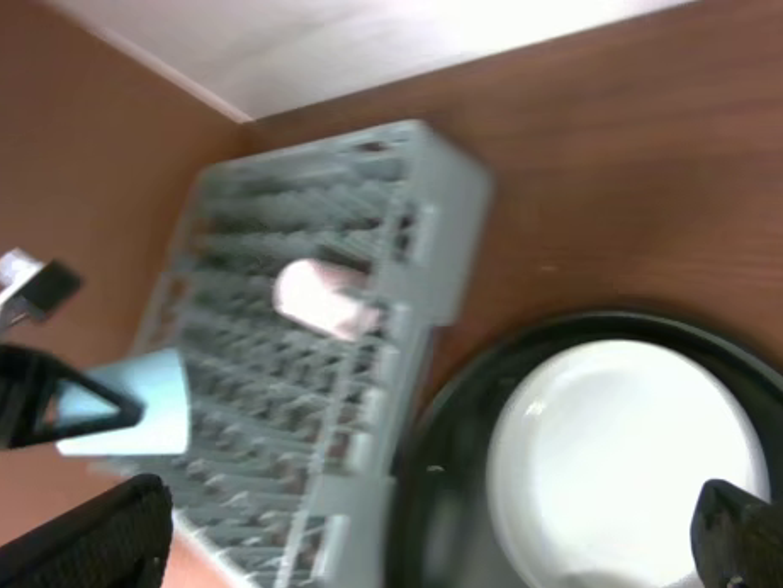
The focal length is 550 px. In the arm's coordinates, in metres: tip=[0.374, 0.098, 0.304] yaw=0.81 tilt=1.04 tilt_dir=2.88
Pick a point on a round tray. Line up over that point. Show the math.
Round tray: at (450, 575)
Spot straight below the gripper: (777, 543)
Error right in the image ≈ -0.242 m
Error up in the image ≈ -0.019 m
Image right, in the arm's axes = (cos(yaw), sin(yaw)) = (cos(0.81), sin(0.81)) = (0.689, 0.724)
Image up, in the arm's axes = (-sin(yaw), cos(yaw)) = (-0.724, 0.689)
Move = error right × image right + error up × image up = -0.242 × (0.689, 0.724) + (-0.019) × (-0.724, 0.689) = (-0.153, -0.188) m
Target = tip + move = (0.374, 0.098) + (-0.153, -0.188) = (0.221, -0.090) m
Length of the move = √((-0.153)² + (-0.188)²) = 0.242 m
Lined up before the move (within 0.02 m)? 0.242 ≥ 0.02, so no
